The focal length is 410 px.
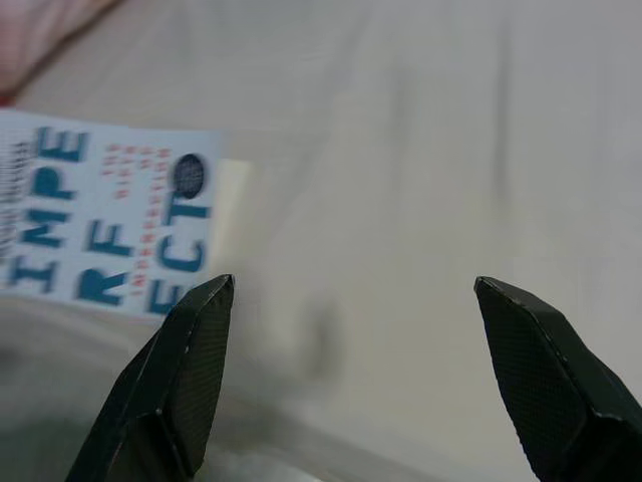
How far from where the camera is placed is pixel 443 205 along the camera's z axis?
1.143ft

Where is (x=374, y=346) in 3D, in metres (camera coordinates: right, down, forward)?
(0.039, 0.080, 0.291)

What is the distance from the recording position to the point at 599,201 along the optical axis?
362 mm

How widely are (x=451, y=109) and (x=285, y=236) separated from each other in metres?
0.22

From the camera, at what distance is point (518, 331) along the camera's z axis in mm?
87

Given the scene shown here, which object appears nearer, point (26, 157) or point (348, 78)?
point (26, 157)

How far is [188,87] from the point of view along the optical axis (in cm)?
42.9

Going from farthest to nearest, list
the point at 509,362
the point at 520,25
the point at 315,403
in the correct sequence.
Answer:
the point at 520,25
the point at 315,403
the point at 509,362

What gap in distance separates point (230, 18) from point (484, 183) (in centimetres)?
36.1

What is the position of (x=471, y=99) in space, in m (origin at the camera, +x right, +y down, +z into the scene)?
(0.157, -0.141, 0.415)

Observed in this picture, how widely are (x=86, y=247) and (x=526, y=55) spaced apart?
1.621 feet

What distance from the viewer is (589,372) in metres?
0.07

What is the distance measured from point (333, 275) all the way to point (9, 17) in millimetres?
408

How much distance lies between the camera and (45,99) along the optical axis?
425 mm

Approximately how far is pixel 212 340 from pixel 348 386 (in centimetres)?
21.1

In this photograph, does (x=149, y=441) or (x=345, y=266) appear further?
(x=345, y=266)

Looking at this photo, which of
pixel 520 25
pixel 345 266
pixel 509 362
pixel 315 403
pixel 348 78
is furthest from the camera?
pixel 520 25

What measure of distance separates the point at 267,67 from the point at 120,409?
0.43 m

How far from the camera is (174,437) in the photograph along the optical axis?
6.9 cm

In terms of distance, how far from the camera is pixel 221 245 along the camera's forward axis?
1.052 feet

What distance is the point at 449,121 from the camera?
0.40 m

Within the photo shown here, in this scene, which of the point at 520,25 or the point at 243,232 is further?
the point at 520,25

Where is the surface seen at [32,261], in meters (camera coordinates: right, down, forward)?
(-0.233, 0.021, 0.324)
